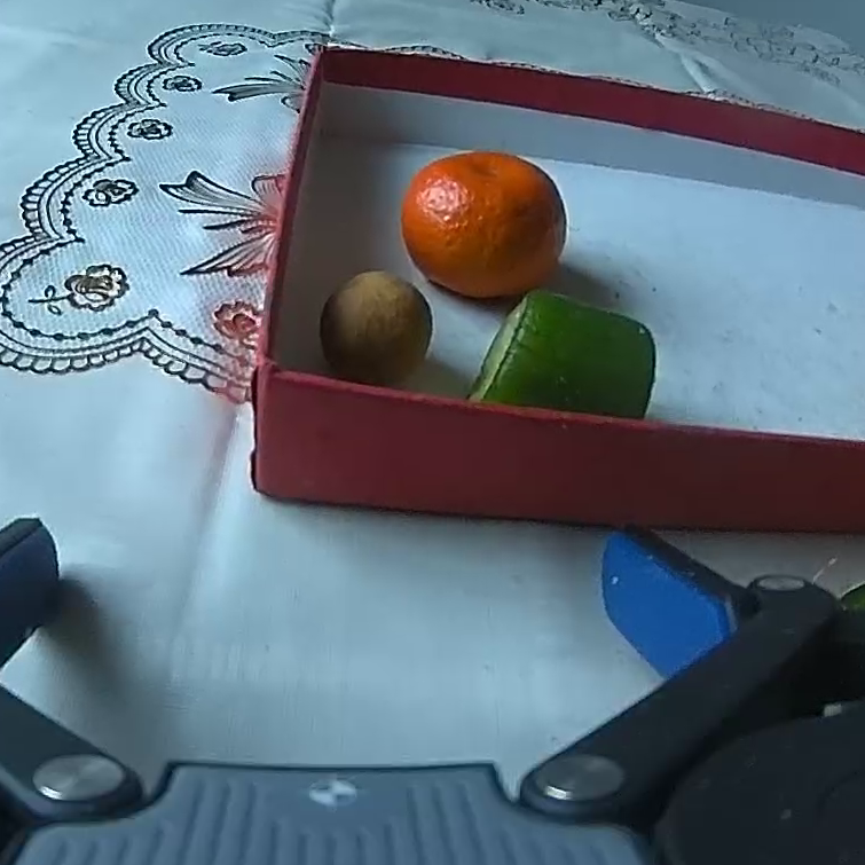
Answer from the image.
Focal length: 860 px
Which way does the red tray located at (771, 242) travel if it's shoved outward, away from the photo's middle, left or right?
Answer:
Right
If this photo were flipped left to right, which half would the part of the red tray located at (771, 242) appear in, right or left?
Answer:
Left
